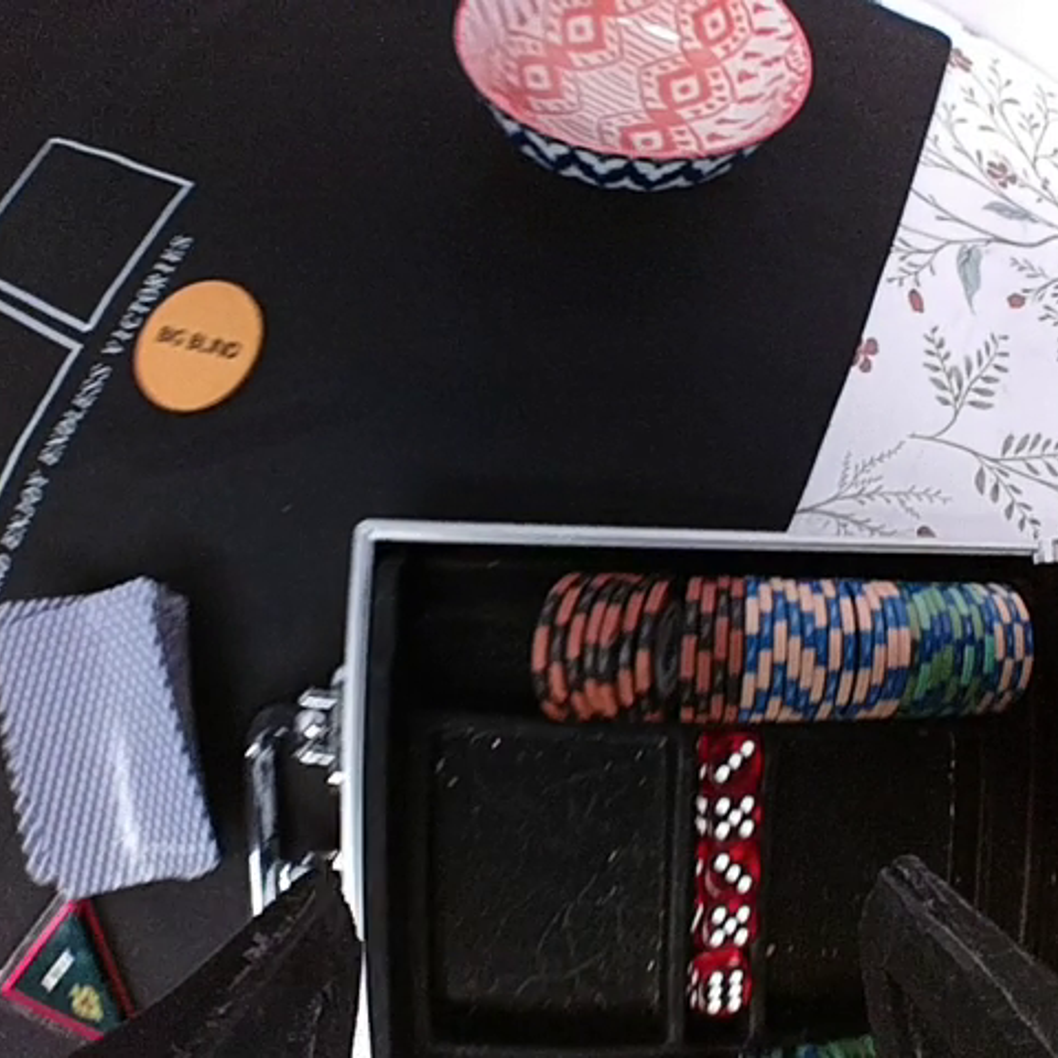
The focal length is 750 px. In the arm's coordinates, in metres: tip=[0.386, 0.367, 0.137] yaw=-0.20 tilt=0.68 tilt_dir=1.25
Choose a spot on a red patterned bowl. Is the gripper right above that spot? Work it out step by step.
Red patterned bowl: at (624, 93)
Where the gripper would land: (574, 800)
Offset right in the picture: about 0.022 m
Offset up in the picture: about 0.247 m
Picture right, in the arm's axes = (cos(yaw), sin(yaw)) = (cos(-0.20), sin(-0.20)) = (0.980, -0.199)
Picture up, in the arm's axes = (-sin(yaw), cos(yaw)) = (0.199, 0.980)
Move = offset right * picture right + offset up * picture up = 0.022 * (0.980, -0.199) + 0.247 * (0.199, 0.980) = (0.071, 0.238) m
Target = tip + move = (0.386, 0.367) + (0.071, 0.238) = (0.457, 0.605) m
Length of the move = sqrt(0.071^2 + 0.238^2) = 0.248 m
Lined up (within 0.02 m)? 0.248 >= 0.02, so no
